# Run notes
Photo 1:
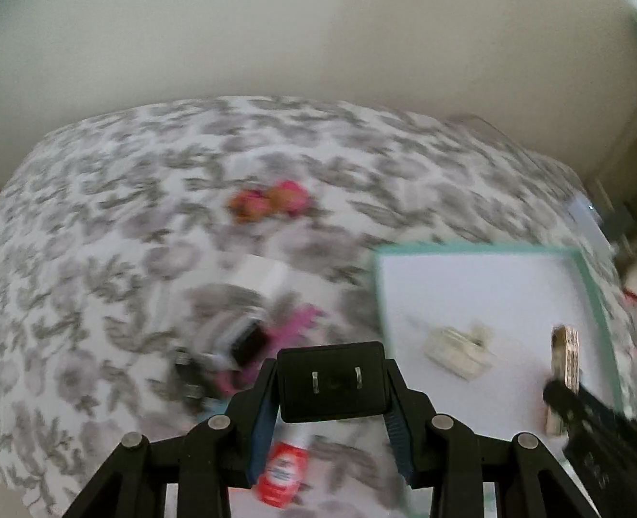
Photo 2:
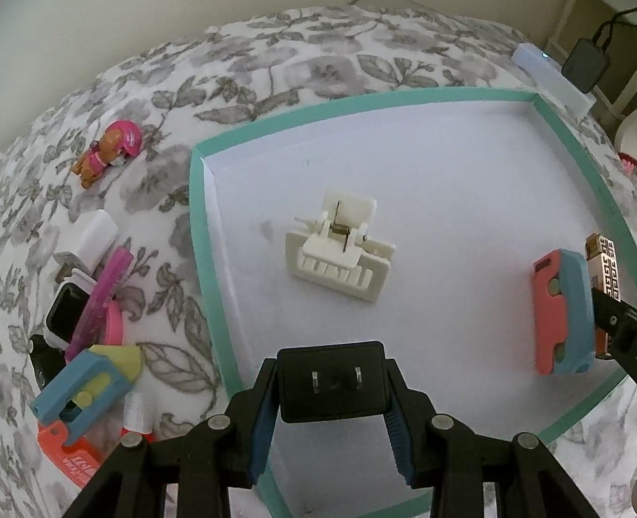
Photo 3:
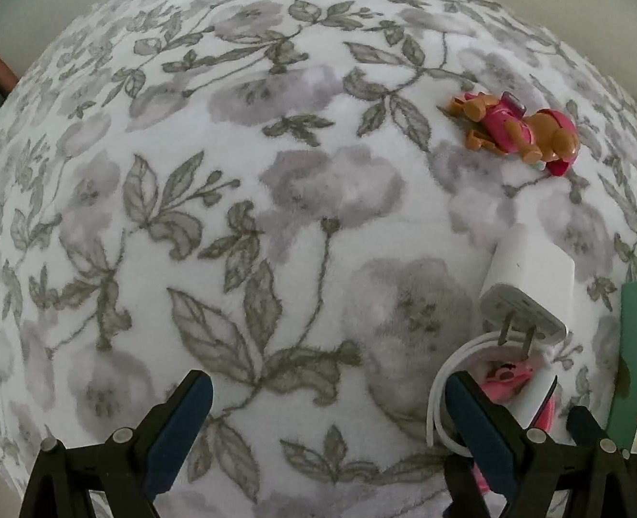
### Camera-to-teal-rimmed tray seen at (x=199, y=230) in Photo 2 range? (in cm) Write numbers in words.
fifteen centimetres

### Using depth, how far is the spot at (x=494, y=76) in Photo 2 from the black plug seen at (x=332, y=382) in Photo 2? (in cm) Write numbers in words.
thirty-four centimetres

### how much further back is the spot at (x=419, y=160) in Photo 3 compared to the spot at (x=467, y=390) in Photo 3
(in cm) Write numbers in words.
six centimetres

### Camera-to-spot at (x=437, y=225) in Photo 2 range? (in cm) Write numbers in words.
seventeen centimetres

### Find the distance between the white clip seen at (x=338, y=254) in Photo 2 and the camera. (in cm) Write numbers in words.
twelve centimetres

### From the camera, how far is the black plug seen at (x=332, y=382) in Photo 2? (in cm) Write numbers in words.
nine centimetres

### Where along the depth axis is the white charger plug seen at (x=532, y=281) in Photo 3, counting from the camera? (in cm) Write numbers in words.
nine centimetres

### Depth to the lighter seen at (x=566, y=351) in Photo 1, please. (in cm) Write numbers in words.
fifteen centimetres

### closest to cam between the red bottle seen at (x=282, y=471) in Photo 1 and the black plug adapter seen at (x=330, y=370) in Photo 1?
the black plug adapter

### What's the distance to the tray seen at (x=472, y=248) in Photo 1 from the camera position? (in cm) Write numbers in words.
twenty-seven centimetres

